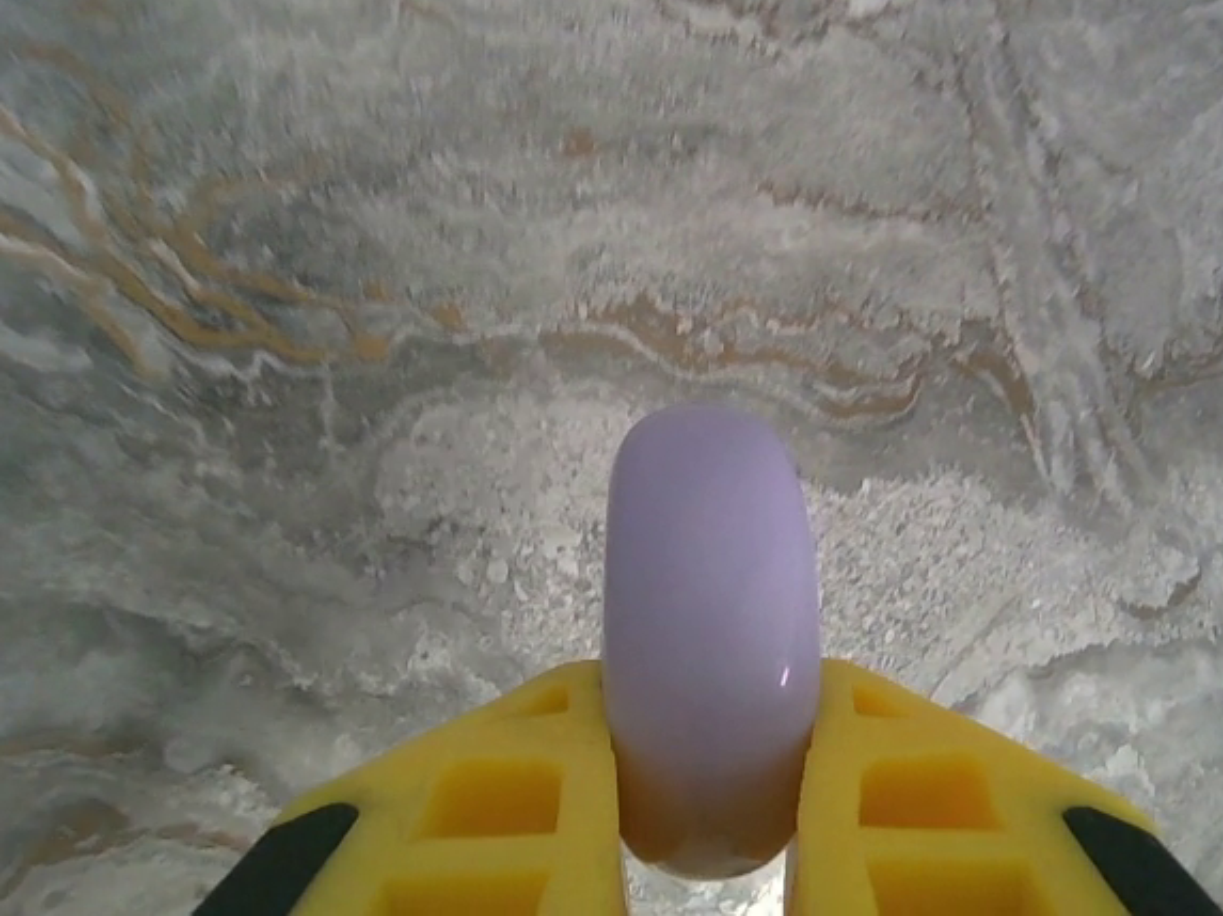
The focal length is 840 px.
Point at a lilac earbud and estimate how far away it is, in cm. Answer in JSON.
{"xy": [709, 601], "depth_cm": 6.7}
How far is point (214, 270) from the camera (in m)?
0.14
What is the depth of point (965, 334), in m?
0.22
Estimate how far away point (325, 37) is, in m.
0.15
